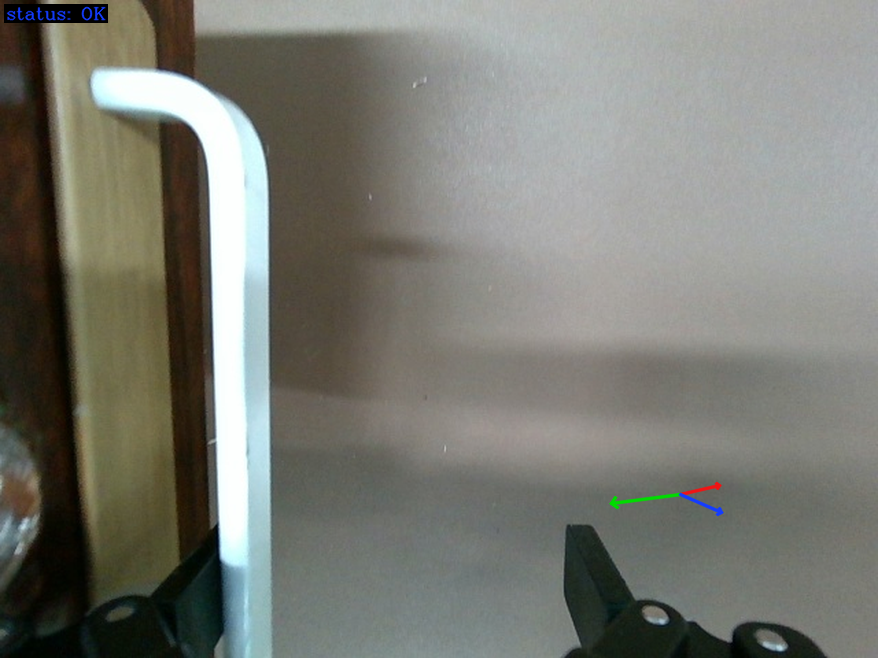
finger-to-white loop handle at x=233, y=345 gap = 88 mm
